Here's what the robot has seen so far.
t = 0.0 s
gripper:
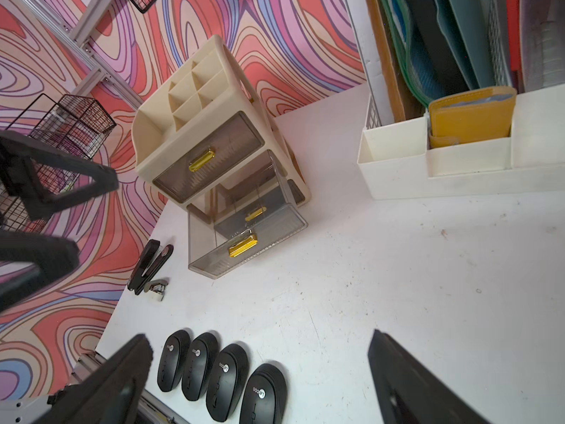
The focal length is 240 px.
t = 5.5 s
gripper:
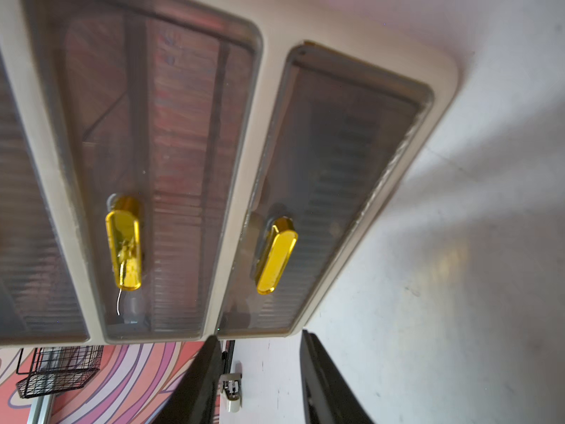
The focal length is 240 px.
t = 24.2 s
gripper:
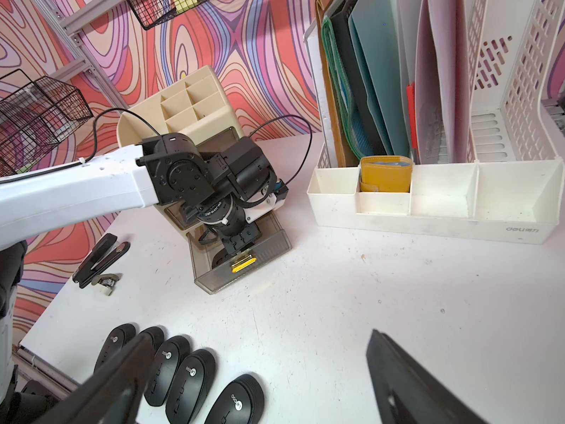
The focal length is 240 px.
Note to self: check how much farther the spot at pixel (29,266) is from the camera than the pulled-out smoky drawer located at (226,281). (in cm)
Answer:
13.4
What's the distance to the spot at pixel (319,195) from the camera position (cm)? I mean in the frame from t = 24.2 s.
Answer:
44.5
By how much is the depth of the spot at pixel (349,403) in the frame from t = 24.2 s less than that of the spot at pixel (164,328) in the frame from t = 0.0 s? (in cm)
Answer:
19.7
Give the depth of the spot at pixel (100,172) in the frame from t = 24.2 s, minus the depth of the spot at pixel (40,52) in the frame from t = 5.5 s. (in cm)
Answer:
17.2
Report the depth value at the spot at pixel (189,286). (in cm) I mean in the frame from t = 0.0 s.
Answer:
54.2
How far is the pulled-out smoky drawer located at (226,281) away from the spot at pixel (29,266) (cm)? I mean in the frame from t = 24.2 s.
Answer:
60.0
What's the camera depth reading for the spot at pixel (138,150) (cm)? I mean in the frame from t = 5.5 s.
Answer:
9.2
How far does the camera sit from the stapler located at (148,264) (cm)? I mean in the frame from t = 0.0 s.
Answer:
63.9
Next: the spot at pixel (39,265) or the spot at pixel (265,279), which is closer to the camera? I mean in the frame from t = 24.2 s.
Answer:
spot at pixel (265,279)
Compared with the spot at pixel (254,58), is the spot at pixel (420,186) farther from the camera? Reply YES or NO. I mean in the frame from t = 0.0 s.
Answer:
NO
